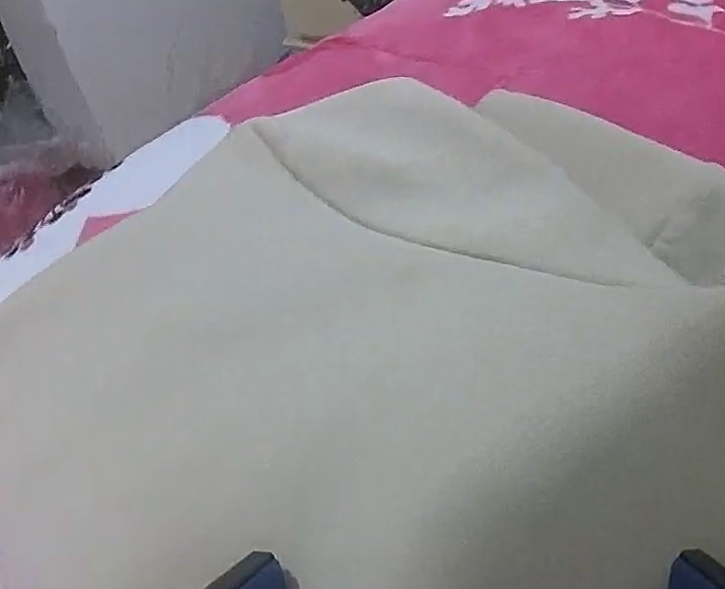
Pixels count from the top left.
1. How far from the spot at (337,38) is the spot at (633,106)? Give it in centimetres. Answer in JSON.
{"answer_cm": 22.7}
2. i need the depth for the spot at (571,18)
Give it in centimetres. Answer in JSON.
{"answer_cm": 43.7}
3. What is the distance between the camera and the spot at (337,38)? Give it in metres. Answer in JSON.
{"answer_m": 0.500}
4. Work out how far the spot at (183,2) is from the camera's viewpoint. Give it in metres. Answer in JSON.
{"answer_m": 1.379}
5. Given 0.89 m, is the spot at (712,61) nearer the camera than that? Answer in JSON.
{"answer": true}
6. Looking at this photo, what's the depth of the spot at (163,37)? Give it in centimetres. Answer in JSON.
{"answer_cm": 138.5}
